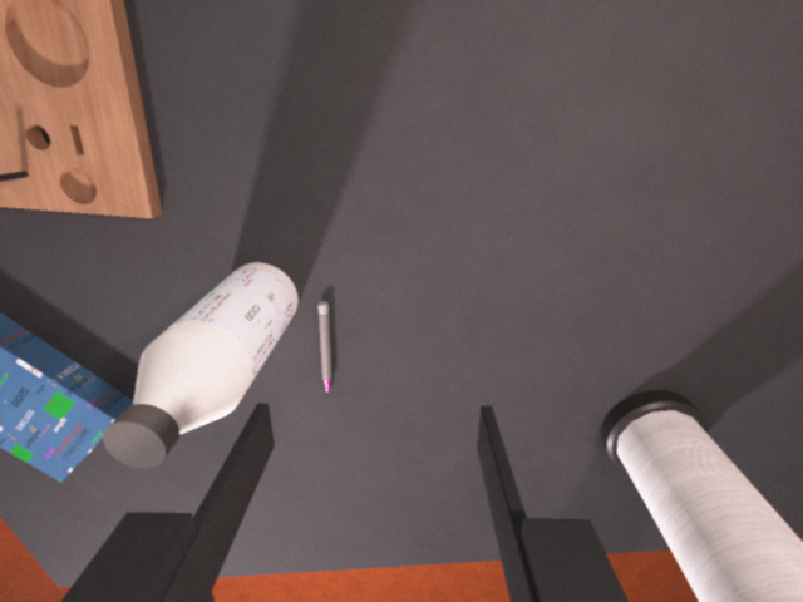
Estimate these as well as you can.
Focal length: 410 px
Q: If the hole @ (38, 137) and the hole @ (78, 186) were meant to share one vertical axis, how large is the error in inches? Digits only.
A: 1.5
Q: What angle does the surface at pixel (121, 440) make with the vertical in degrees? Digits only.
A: 90
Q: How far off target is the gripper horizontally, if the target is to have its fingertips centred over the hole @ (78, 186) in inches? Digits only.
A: 9.8
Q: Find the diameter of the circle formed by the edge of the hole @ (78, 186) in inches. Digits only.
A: 1.1
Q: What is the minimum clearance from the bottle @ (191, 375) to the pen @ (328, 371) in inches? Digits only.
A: 0.7
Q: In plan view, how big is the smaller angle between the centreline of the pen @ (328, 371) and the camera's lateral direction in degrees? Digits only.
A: 88
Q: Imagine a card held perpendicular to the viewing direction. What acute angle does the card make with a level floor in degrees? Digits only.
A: 25
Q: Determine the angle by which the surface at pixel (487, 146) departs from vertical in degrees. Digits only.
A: 90
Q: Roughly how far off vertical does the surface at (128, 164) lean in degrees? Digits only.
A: 90
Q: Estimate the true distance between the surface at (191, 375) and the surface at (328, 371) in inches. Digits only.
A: 6.5
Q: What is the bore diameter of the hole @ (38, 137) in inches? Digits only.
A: 0.7
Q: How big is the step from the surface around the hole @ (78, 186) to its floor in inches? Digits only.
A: 0.3
